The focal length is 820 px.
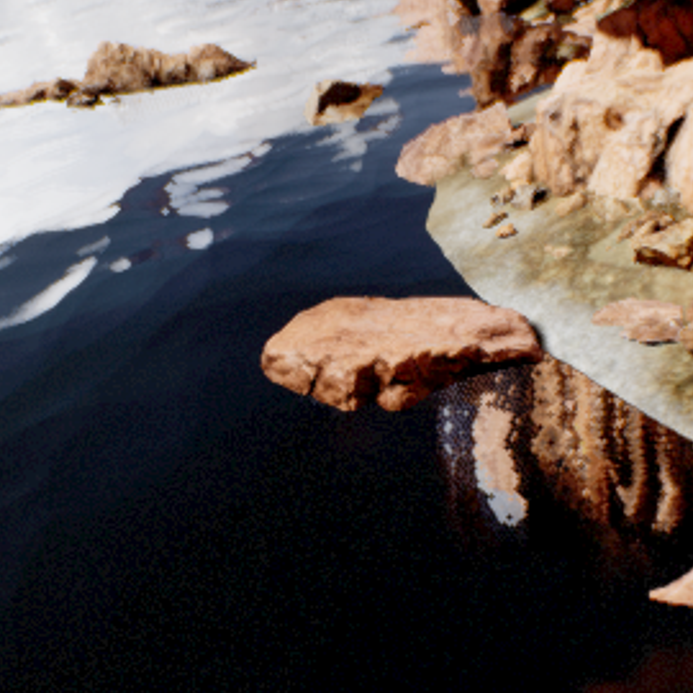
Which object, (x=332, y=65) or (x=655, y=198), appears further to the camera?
(x=332, y=65)

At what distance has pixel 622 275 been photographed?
15898 mm

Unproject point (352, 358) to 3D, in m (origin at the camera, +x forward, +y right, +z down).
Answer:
(15.06, 0.11, 0.22)

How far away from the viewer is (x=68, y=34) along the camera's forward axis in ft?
252

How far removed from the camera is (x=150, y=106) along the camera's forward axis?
136 feet

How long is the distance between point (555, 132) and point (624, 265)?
4.67m

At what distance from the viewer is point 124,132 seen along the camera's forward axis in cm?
3767

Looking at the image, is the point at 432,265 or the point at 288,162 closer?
the point at 432,265

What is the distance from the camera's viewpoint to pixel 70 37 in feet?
245

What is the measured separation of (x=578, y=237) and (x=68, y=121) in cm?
3215

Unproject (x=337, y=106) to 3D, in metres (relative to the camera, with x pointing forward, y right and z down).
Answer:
(33.58, -0.39, -9.68)

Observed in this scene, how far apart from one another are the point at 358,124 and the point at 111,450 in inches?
795

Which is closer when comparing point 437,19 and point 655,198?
point 655,198

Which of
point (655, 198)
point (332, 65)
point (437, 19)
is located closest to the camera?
point (655, 198)

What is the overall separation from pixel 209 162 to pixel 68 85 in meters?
21.1

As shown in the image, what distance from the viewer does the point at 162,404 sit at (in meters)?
16.2

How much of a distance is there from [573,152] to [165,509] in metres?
12.1

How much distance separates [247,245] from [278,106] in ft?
52.3

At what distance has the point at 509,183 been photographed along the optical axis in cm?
2166

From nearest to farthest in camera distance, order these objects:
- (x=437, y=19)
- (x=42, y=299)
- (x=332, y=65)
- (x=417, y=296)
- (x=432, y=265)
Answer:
(x=417, y=296) < (x=432, y=265) < (x=42, y=299) < (x=332, y=65) < (x=437, y=19)

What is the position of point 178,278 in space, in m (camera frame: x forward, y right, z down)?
(21.50, -4.40, -1.76)

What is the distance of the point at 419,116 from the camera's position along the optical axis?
3108 centimetres

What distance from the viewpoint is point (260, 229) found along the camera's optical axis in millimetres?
23559
